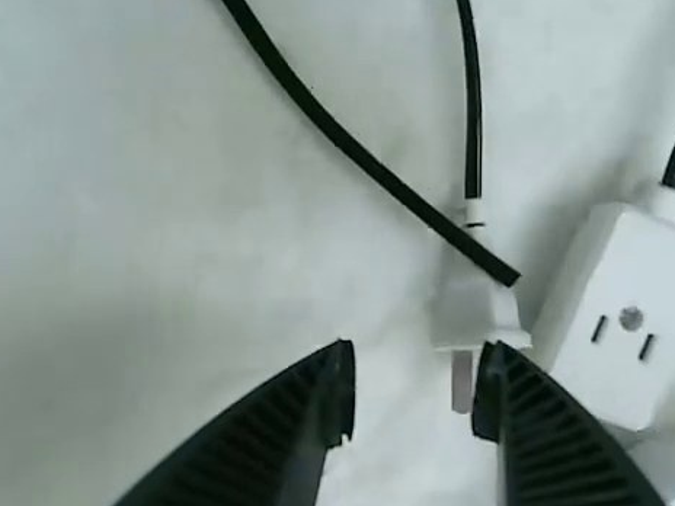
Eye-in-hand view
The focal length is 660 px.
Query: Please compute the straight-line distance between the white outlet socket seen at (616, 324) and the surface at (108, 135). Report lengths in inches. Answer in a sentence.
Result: A string stretched from the white outlet socket seen at (616, 324) to the surface at (108, 135) would measure 5.4 in.
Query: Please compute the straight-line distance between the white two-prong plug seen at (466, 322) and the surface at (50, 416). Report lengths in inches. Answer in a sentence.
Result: A string stretched from the white two-prong plug seen at (466, 322) to the surface at (50, 416) would measure 4.5 in.
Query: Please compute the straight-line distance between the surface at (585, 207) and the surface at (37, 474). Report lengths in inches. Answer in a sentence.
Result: A string stretched from the surface at (585, 207) to the surface at (37, 474) would measure 6.4 in.
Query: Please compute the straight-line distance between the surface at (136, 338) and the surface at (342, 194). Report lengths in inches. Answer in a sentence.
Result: A string stretched from the surface at (136, 338) to the surface at (342, 194) would measure 2.6 in.
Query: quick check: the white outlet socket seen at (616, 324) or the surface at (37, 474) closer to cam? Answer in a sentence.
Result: Weighing the white outlet socket seen at (616, 324) against the surface at (37, 474) for camera distance, the nearer is the white outlet socket seen at (616, 324).
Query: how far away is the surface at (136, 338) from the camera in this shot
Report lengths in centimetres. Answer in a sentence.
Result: The distance from the camera to the surface at (136, 338) is 17.9 cm.
